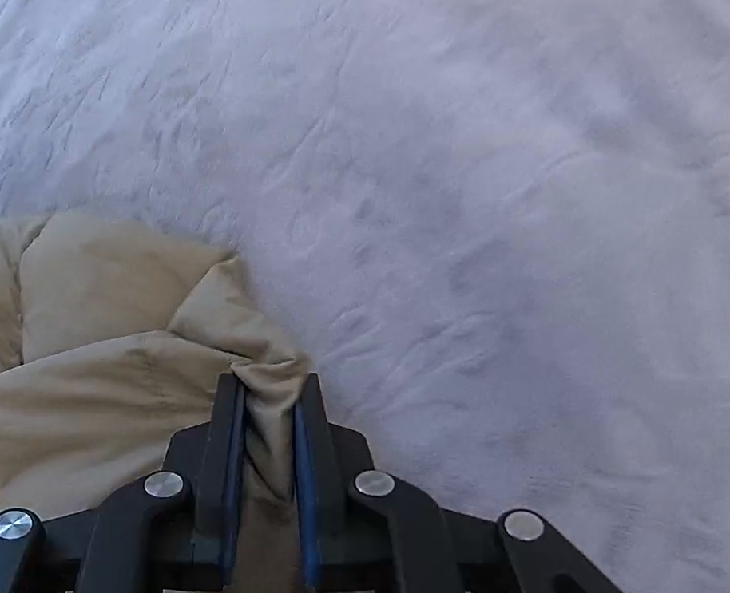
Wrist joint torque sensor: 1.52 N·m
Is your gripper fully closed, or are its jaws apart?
Partly open, with fabric between the jaws.
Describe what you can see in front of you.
A pale lavender-grey, soft-looking fabric surface fills most of the view. A puffy, creased tan fabric item lies on the left, and the black gripper jaws at the bottom are around part of it.
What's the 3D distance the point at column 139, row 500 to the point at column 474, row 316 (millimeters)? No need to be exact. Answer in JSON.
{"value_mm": 101}
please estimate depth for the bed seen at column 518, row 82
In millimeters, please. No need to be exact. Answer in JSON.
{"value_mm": 158}
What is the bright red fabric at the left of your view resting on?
The fabric at the left is tan rather than bright red, and it rests on a pale, soft-looking surface.
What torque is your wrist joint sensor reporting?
1.52 N·m
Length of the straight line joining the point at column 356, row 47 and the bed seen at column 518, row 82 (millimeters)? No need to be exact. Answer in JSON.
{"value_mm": 66}
